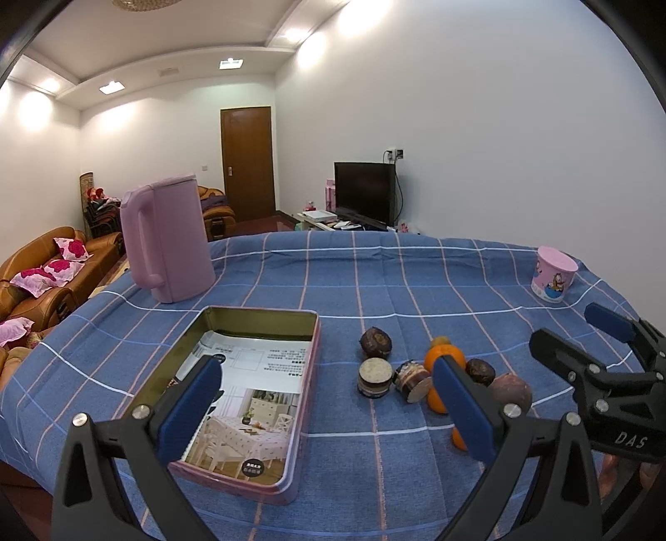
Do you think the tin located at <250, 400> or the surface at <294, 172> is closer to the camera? The tin located at <250, 400>.
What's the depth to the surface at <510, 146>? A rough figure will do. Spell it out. Three feet.
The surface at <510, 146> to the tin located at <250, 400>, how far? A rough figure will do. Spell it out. Five feet.
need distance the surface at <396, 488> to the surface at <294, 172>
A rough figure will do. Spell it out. Twelve feet.
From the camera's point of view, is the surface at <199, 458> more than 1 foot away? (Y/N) N.
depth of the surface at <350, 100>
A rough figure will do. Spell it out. Six feet.
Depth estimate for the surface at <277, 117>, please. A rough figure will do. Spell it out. Twelve feet.
